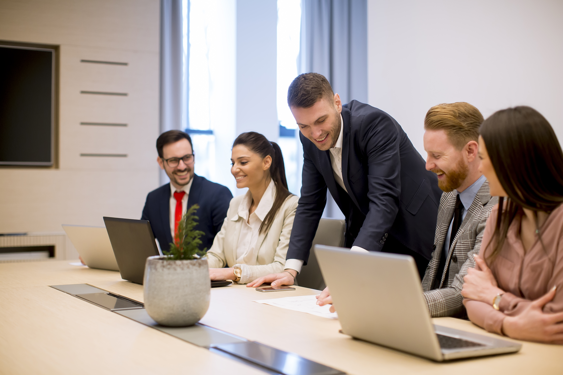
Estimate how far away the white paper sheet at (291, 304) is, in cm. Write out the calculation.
Endpoints: (257, 300), (337, 318)
Actual span ≈ 23.5 cm
Apparent span = √((337 - 257)² + (318 - 300)²) = 82 px
Focal length ≈ 520 px
Depth = focal length × actual span / apparent span = 520 × 23.5 / 82 = 149.0 cm
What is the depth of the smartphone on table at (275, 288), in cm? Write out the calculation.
Endpoints: (255, 289), (294, 288)
Actual span ≈ 13.1 cm
Apparent span = √((294 - 255)² + (289 - 288)²) = 39 px
Depth = focal length × actual span / apparent span = 520 × 13.1 / 39 = 174.7 cm
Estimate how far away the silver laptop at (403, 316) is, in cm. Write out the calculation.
Endpoints: (330, 291), (521, 345)
Actual span ≈ 36.6 cm
Apparent span = √((521 - 330)² + (345 - 291)²) = 198 px
Depth = focal length × actual span / apparent span = 520 × 36.6 / 198 = 96.1 cm
